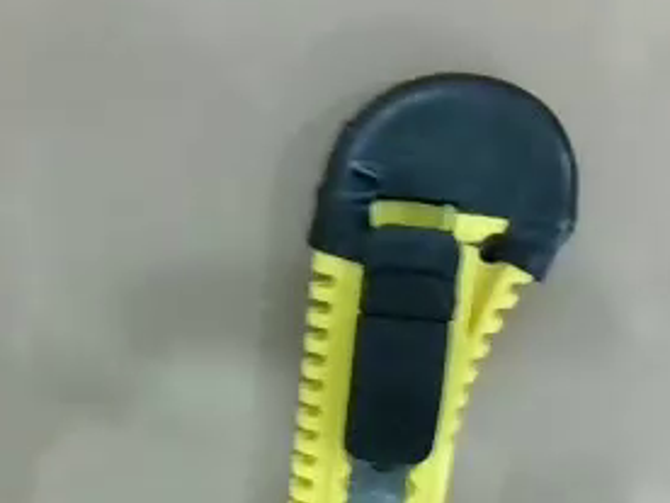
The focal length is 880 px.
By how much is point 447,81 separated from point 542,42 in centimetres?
1.9

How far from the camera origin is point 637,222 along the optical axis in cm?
13.8

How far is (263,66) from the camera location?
13.3 cm

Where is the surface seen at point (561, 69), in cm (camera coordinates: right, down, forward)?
(3.6, -2.9, 13.4)

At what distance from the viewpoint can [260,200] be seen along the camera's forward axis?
0.445 ft

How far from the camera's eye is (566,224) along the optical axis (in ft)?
0.426

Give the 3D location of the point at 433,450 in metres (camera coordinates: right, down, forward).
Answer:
(0.015, 0.030, 0.130)

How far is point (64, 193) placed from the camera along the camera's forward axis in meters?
0.134

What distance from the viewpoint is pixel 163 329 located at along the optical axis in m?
0.138

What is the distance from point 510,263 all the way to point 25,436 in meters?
0.084

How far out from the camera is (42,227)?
13.4 centimetres

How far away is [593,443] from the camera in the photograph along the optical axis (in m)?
0.143

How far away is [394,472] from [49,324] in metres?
0.060

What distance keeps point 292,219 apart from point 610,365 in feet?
0.188

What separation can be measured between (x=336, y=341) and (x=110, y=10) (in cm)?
6.2

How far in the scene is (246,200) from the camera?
13.6cm

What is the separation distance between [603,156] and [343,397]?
56 millimetres

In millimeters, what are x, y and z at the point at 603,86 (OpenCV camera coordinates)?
(43, -27, 135)
